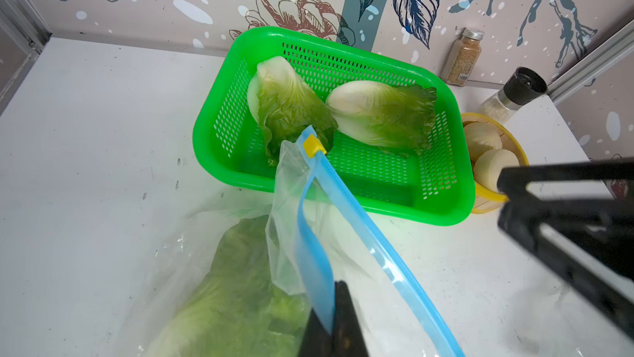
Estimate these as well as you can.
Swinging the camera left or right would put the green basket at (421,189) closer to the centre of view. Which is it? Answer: right
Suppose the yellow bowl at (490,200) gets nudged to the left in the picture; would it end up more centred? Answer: yes
